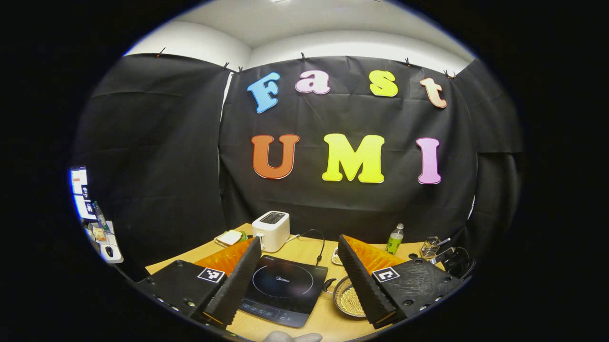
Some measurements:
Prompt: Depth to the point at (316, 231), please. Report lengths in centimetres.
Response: The depth is 83.0 centimetres.

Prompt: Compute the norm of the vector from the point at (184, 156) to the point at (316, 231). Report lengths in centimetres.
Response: ~94.7 centimetres

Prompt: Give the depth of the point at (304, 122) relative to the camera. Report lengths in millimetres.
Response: That's 847 millimetres.

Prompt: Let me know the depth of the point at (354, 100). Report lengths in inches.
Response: I'd estimate 29.8 inches.

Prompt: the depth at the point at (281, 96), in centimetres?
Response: About 87.2 centimetres.

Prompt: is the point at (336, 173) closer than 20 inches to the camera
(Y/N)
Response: N

